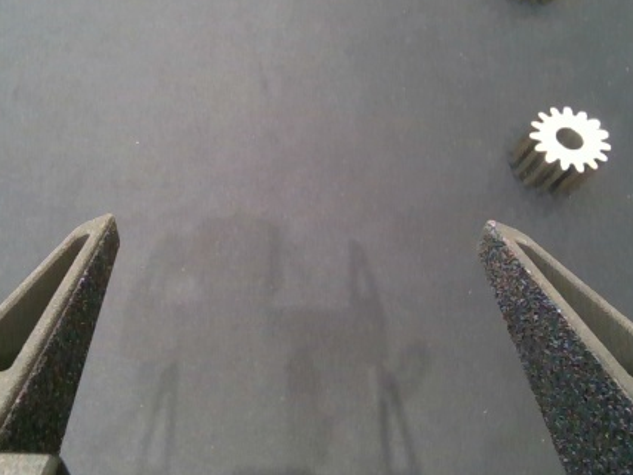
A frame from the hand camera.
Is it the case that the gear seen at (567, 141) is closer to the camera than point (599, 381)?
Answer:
nope
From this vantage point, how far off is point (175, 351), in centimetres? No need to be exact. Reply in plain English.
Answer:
Point (175, 351) is at a depth of 23 cm.
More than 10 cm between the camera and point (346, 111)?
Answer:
yep
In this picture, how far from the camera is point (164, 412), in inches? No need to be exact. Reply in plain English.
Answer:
The distance between the lens and point (164, 412) is 9 in.
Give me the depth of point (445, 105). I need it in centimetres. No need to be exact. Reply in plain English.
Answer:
The range from the camera to point (445, 105) is 31 cm.
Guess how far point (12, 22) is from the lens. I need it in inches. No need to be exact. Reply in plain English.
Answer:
Point (12, 22) has a depth from the camera of 12 in.
